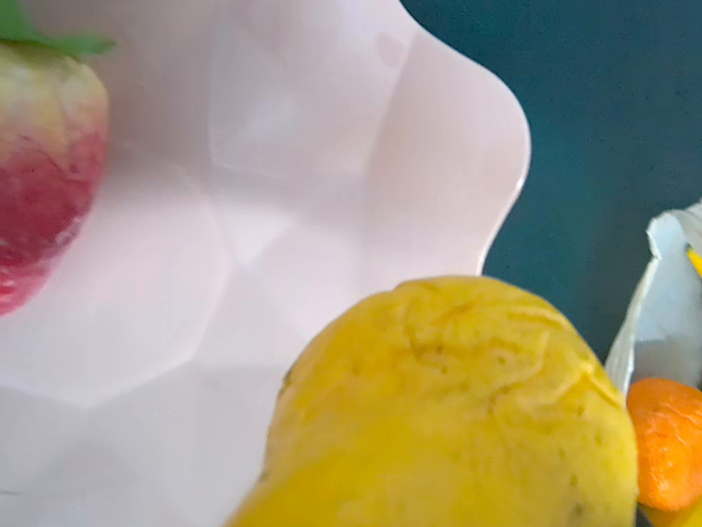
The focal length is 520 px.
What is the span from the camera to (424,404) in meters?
0.072

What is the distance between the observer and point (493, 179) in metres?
0.160

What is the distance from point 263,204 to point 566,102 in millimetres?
152

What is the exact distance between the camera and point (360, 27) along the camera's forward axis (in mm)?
159

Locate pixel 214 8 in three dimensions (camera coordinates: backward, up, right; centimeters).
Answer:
(-16.6, 7.4, -4.1)

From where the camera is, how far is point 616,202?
25.3cm

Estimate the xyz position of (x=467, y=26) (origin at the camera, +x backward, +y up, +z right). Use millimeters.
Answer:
(-216, 96, 51)

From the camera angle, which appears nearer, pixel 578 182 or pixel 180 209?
pixel 180 209

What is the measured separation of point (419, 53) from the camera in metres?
0.157

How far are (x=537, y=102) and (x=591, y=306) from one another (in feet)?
0.329

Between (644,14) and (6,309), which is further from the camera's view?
(644,14)

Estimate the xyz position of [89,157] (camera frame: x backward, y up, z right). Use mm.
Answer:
(-143, 26, -65)

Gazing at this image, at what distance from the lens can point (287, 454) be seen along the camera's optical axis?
7.5cm

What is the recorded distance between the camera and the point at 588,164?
244mm

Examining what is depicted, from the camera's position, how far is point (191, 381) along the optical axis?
189 mm

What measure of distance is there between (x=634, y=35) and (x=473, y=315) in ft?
0.786

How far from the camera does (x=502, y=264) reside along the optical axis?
234mm

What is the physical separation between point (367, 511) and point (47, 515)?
14.6cm

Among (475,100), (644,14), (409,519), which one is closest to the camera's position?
(409,519)

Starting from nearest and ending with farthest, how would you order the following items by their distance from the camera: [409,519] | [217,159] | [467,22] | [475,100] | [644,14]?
[409,519]
[475,100]
[217,159]
[467,22]
[644,14]

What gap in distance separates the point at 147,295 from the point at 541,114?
17.9 cm

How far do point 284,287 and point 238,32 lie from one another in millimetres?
80

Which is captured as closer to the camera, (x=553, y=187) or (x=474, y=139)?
(x=474, y=139)
